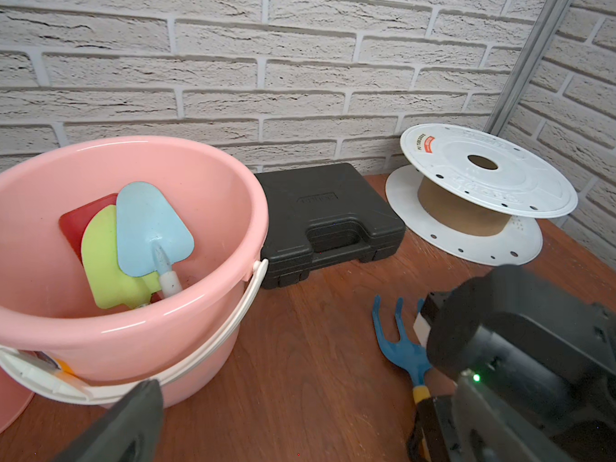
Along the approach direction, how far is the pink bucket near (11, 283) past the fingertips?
12.1 centimetres

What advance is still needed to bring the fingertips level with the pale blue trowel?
21.2 centimetres

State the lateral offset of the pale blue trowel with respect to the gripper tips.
Left 16.2 centimetres

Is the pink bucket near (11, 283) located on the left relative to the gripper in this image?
Yes

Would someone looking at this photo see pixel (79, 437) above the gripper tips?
No

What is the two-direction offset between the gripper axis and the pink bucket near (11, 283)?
Left 22.4 centimetres, down 5.8 centimetres

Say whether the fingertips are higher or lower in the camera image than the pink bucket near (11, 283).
Lower

